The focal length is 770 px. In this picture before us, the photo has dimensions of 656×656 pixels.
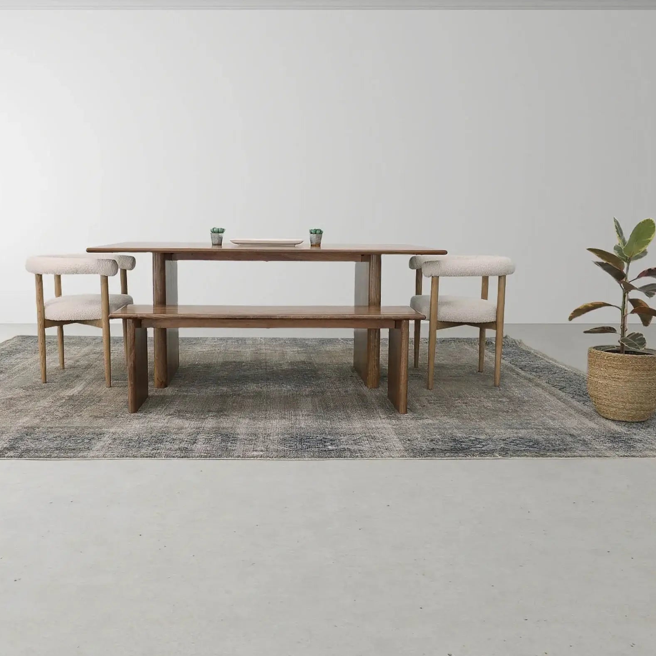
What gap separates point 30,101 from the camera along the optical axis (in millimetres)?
6365

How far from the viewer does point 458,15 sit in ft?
21.0

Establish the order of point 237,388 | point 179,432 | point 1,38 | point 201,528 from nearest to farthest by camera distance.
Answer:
point 201,528 < point 179,432 < point 237,388 < point 1,38

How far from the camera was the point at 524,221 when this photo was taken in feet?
21.8

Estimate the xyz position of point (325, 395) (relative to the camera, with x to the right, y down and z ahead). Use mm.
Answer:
(-15, 342, 3897)

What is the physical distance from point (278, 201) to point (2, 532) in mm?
4671

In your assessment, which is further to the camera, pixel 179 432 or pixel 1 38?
pixel 1 38

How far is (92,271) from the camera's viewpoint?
406 centimetres

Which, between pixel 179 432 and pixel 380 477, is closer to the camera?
pixel 380 477

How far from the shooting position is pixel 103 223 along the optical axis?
6526 millimetres

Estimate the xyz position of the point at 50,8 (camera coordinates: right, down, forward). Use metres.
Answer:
(-2.26, -2.60, 6.28)

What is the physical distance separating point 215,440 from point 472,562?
53.7 inches

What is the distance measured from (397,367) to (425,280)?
3.35 m

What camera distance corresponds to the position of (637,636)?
1.69 meters

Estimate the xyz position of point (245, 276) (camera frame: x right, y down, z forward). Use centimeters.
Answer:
(-71, -45, 664)

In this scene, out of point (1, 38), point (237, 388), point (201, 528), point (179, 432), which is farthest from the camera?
point (1, 38)

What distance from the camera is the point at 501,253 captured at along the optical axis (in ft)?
21.8

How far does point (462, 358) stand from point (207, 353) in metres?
1.67

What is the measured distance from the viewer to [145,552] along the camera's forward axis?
2097mm

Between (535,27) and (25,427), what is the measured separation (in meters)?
5.26

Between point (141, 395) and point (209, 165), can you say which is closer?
point (141, 395)

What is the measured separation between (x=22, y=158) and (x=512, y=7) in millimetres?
4263

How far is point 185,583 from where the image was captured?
1.92 metres
